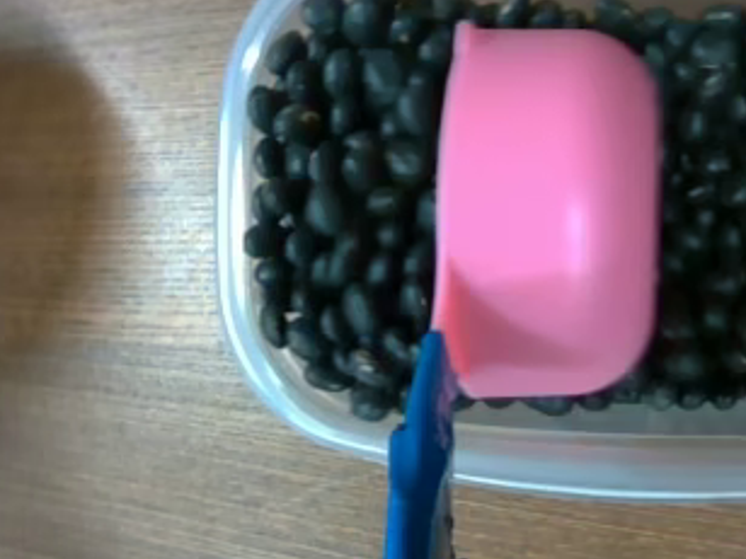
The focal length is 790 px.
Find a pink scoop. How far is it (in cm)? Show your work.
Pixel: (546, 151)
Edge pixels: (439, 208), (657, 217)
Size in the image = √((657 - 439)² + (217 - 208)²) = 218 px
Actual size ≈ 3.8 cm
Distance = focal length × actual size / size in the image = 790 × 3.8 / 218 = 13.8 cm
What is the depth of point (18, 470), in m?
0.297
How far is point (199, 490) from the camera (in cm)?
26.9
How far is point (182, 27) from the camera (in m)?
0.269
